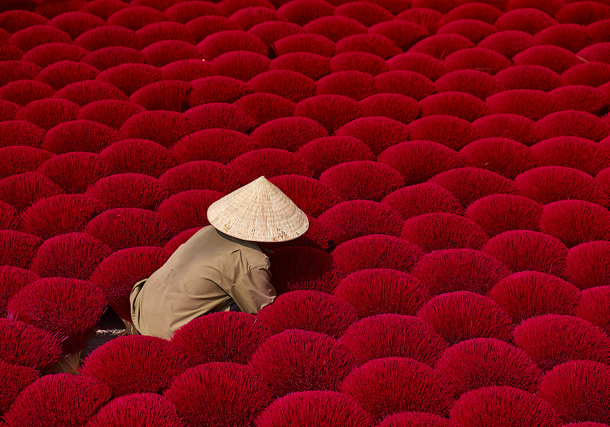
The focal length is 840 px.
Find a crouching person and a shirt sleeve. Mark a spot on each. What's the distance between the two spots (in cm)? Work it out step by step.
Crouching person: at (219, 262), depth ≈ 336.9 cm
Shirt sleeve: at (253, 291), depth ≈ 336.2 cm
Offset in the image plane ≈ 18.0 cm
Depth offset = 336.9 − 336.2 = 0.7 cm
Total distance = √(offset in the image plane² + depth offset²) = √(18.0² + 0.7²) = 18.0 cm
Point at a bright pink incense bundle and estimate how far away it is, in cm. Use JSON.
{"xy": [399, 388], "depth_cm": 304.5}
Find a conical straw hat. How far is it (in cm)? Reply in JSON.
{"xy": [259, 214], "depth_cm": 335.6}
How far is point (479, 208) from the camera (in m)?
3.987
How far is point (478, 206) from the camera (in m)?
3.997
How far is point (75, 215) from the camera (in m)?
3.742
